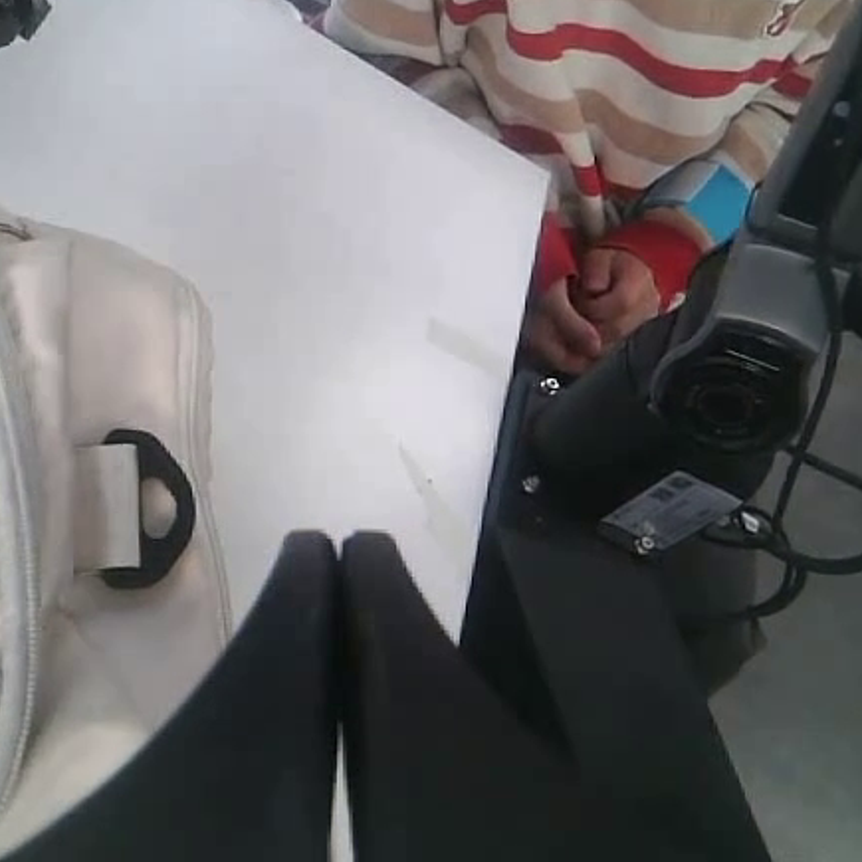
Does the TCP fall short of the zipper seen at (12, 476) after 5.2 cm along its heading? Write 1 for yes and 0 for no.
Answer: 1
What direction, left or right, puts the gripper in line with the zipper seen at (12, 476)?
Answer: left
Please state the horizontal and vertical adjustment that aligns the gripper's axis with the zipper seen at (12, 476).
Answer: left: 7.2 cm and down: 3.3 cm
